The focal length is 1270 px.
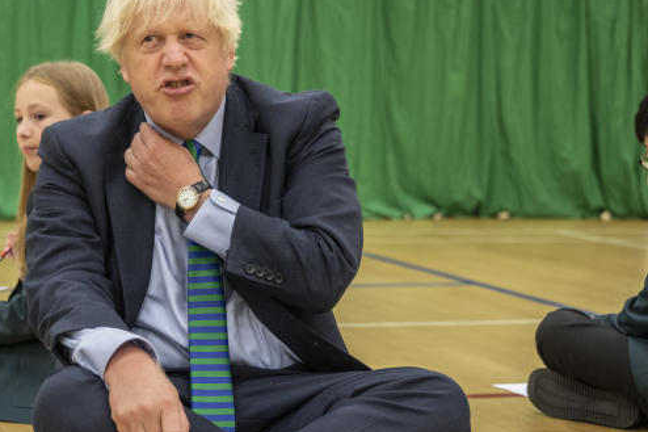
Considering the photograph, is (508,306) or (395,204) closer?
(508,306)

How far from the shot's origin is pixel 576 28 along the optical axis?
8.49m

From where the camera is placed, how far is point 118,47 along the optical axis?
2.03 meters

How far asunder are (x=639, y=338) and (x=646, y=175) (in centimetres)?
607

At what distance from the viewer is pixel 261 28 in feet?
25.5

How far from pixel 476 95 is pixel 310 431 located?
6.54m

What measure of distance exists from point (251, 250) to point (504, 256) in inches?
178

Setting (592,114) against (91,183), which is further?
(592,114)

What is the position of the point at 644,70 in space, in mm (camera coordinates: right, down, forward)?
(2118, -963, 8648)

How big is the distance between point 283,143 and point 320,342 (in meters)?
0.33

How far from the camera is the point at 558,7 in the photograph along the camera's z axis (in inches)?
331

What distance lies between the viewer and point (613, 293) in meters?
5.13

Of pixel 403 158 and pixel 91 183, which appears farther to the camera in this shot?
pixel 403 158

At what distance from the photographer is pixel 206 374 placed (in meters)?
1.98

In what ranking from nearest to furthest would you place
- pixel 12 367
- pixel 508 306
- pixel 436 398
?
1. pixel 436 398
2. pixel 12 367
3. pixel 508 306

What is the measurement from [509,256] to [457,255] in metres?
0.25

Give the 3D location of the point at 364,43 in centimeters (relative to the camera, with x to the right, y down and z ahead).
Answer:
(25, -107, 801)

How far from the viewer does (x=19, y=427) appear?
9.07 ft

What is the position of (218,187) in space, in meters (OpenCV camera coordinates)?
(-0.17, -0.05, 2.04)

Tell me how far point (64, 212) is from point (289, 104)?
1.34 ft

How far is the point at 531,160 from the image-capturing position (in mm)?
8402

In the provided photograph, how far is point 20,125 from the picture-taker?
2913 mm

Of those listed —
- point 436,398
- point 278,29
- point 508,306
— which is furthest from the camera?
point 278,29
